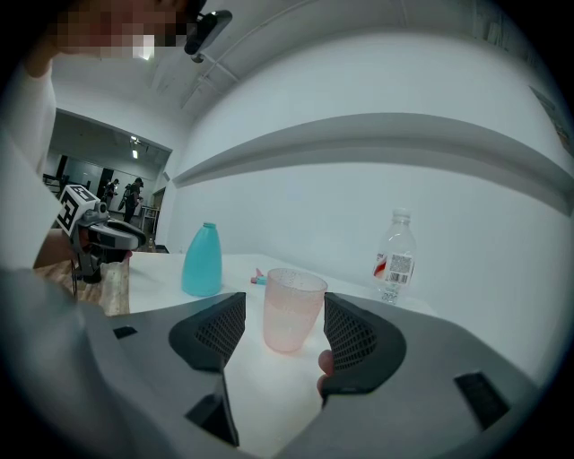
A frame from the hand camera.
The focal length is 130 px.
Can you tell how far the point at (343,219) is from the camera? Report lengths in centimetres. 59 cm
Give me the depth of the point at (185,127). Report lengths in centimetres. 223 cm
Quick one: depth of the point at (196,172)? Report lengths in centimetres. 167 cm
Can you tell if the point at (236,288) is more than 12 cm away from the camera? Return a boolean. true
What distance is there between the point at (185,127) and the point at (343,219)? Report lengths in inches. 147 in
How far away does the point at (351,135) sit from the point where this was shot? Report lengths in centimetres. 59 cm
